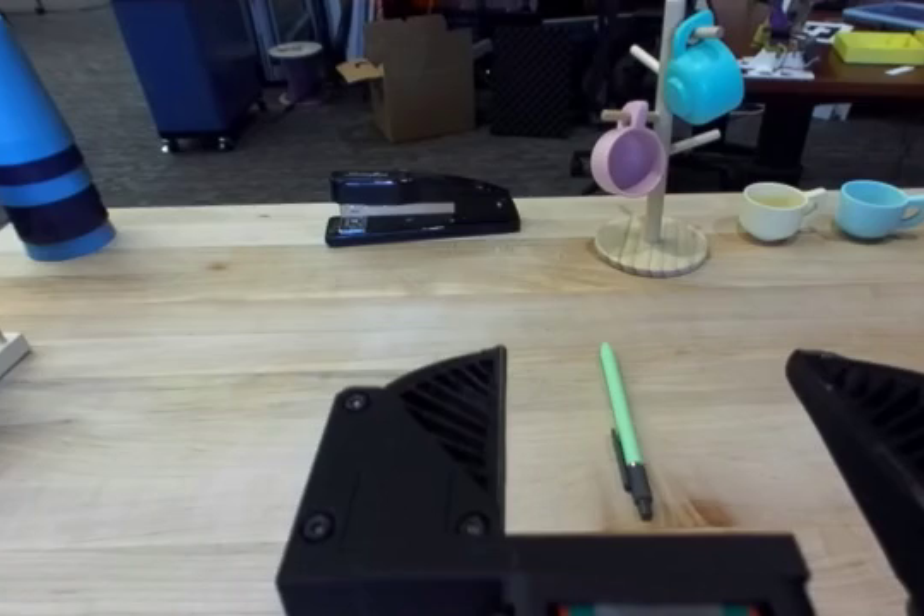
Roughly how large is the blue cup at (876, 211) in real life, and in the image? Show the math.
True size ≈ 7.6 cm
Endpoints: (839, 203), (921, 221)
Apparent size = √((921 - 839)² + (221 - 203)²) = 84 px
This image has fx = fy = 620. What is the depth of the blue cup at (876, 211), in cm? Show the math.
Distance = focal length × true size / apparent size = 620 × 7.6 / 84 = 56.1 cm
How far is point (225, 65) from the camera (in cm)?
316.8
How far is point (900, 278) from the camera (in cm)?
52.8
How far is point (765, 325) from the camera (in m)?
0.477
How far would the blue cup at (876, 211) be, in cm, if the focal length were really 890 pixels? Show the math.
Distance = focal length × true size / apparent size = 890 × 7.6 / 84 = 80.5 cm
